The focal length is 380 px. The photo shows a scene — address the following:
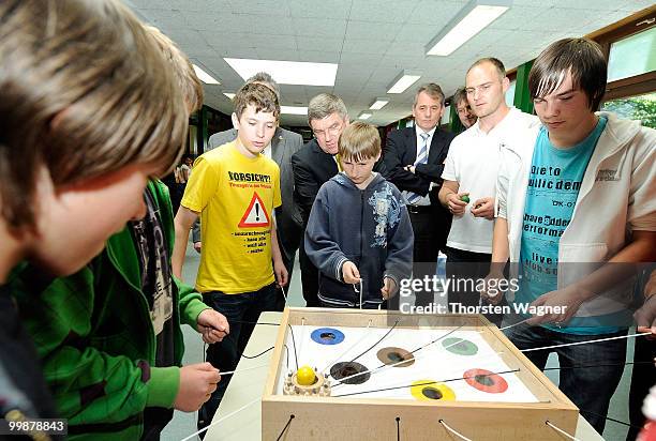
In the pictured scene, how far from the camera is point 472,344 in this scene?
105 cm

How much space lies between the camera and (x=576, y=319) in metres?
1.20

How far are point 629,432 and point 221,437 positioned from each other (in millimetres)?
1540

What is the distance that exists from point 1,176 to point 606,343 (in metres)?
1.50

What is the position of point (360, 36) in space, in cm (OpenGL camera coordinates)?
(42, 234, -479)

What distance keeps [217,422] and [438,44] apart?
4976 millimetres

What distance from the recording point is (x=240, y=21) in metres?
4.37

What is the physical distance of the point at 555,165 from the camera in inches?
50.7

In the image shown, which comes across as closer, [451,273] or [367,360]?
[367,360]

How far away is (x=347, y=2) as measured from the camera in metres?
3.71

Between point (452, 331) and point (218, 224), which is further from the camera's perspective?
point (218, 224)

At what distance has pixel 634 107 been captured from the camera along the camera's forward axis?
4.13 meters

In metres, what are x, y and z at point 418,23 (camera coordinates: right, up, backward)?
(1.01, 2.20, -4.19)

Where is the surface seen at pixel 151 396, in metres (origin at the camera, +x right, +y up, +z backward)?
(-0.30, -0.30, -0.65)

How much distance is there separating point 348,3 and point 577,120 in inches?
126

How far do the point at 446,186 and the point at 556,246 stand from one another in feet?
3.21

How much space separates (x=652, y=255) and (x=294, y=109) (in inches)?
458

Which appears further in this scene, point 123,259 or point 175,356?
point 175,356

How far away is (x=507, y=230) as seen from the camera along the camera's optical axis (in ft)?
4.94

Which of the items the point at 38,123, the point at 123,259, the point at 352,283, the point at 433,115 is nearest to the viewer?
the point at 38,123

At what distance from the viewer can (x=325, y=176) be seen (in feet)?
6.92

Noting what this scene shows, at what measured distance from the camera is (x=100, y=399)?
1.91 ft

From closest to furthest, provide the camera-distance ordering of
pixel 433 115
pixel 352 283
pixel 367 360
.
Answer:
1. pixel 367 360
2. pixel 352 283
3. pixel 433 115
